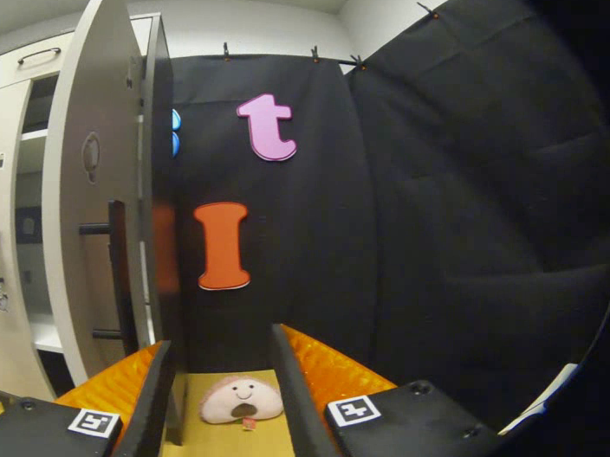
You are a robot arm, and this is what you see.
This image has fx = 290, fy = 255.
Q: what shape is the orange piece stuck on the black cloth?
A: it's shaped like a capital letter i with bars at the top and bottom.
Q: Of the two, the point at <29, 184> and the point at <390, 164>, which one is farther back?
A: The point at <390, 164>
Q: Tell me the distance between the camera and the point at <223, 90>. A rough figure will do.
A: 65 cm
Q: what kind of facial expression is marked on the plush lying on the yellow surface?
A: smile
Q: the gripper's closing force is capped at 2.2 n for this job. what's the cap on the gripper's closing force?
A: 2.2 n
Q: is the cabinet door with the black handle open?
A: yes, it's open
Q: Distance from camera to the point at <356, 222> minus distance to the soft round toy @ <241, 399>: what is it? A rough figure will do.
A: 33 cm
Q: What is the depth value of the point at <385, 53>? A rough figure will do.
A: 69 cm
